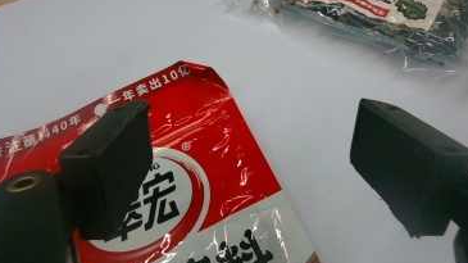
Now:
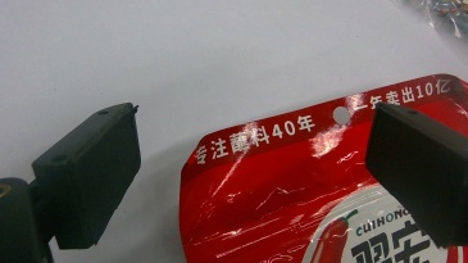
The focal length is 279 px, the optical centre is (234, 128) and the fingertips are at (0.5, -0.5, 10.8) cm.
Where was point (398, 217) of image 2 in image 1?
[149, 171]
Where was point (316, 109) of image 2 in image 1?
[82, 110]
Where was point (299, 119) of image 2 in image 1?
[70, 119]
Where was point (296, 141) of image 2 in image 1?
[68, 132]
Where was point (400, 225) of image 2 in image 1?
[151, 177]
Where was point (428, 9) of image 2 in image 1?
[267, 10]
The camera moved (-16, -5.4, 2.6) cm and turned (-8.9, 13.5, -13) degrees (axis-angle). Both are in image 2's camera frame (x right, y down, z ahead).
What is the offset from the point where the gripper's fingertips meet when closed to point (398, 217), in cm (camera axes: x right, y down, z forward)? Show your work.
Match in image 1: (149, 171)
Lens distortion: small
Without the rotation = (149, 171) rotated by (8.9, -13.5, 13) degrees = (68, 100)
Shift in x = 68 - 398 = -330 px
Pixels from centre = 68 - 234 = -166 px
Depth = (focal length * move right - pixels from centre * move ahead) / shift = (279 * (-16) - (-166) * 2.6) / (-330) = (-4464 - (-431.6)) / (-330) = -4032.4 / (-330) = 12.2 cm
Right of the camera = (x - centre x) * depth / focal length = (398 - 234) * 12.2 / 279 = 7.2 cm
Down from the camera = (y - centre y) * depth / focal length = (217 - 128) * 12.2 / 279 = 3.9 cm
From the fingertips = (right, down, depth) - fingertips = (7.2, 3.9, 12.2) - (0.5, -0.5, 10.8) = (6.7, 4.4, 1.4) cm
If I closed now, would that point be between the fingertips? no
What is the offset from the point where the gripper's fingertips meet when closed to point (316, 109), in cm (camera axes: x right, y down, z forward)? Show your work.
Match in image 1: (82, 110)
Lens distortion: small
Without the rotation = (82, 110) rotated by (8.9, -13.5, 13) degrees = (-10, 8)
Shift in x = -10 - 316 = -326 px
Pixels from centre = -10 - 234 = -244 px
Depth = (focal length * move right - pixels from centre * move ahead) / shift = (279 * (-16) - (-244) * 2.6) / (-326) = (-4464 - (-634.4)) / (-326) = -3829.6 / (-326) = 11.7 cm
Right of the camera = (x - centre x) * depth / focal length = (316 - 234) * 11.7 / 279 = 3.4 cm
Down from the camera = (y - centre y) * depth / focal length = (109 - 128) * 11.7 / 279 = -0.8 cm
From the fingertips = (right, down, depth) - fingertips = (3.4, -0.8, 11.7) - (0.5, -0.5, 10.8) = (2.9, -0.3, 0.9) cm
If I closed now, would that point be between the fingertips? maybe
